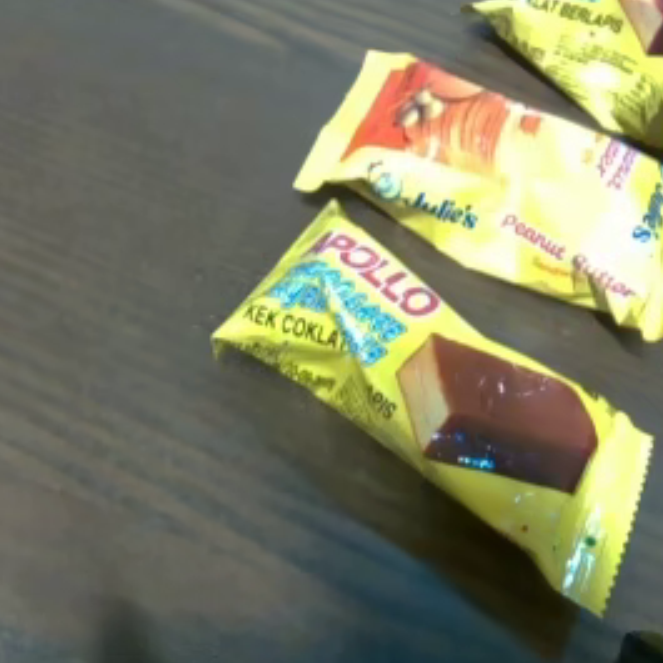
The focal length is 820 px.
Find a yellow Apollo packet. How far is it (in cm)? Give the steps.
Location: (506, 434)
Endpoints: (272, 273), (631, 527)
Apparent span = sqrt((631 - 272)^2 + (527 - 273)^2) = 440 px
True span ≈ 10.4 cm
Depth = focal length * true span / apparent span = 820 * 10.4 / 440 = 19.4 cm
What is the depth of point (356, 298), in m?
0.191
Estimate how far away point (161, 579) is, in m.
0.187
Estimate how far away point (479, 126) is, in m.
0.223
